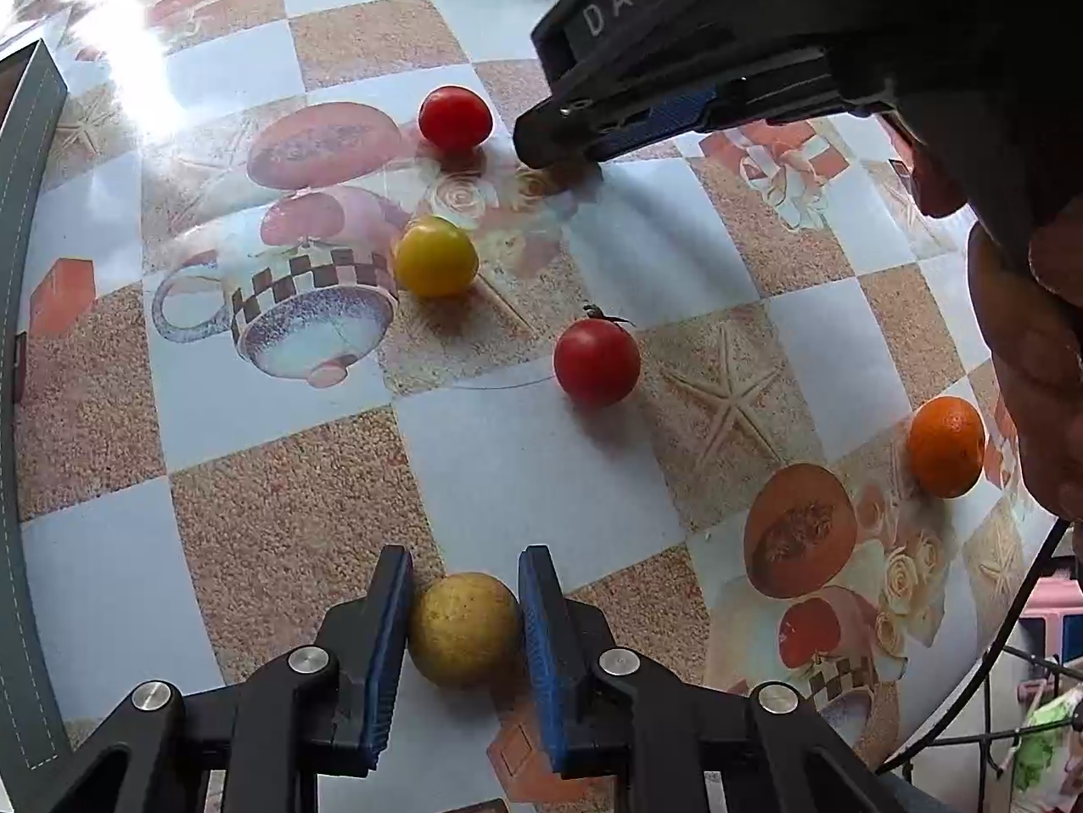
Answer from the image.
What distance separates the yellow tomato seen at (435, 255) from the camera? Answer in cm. Roughly 13.2 cm from the viewpoint.
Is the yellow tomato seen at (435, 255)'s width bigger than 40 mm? No.
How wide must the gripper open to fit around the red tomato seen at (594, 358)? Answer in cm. Approximately 2.4 cm.
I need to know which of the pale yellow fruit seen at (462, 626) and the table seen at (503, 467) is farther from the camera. That's the table.
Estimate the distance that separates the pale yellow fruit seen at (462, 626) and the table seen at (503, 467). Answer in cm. About 4.8 cm.
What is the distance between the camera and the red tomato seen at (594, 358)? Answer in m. Close to 0.129 m.
